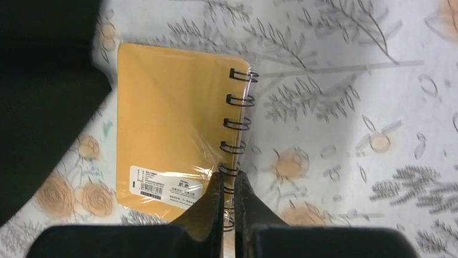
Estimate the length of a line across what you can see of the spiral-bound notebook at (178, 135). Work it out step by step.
Actual span ~ 8.2 cm
Opposite edges: (117, 128), (245, 144)
Span in pixels = sqrt((245 - 117)**2 + (144 - 128)**2) = 129 px
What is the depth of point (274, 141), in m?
0.147
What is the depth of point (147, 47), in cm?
14.6
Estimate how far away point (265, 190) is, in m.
0.155
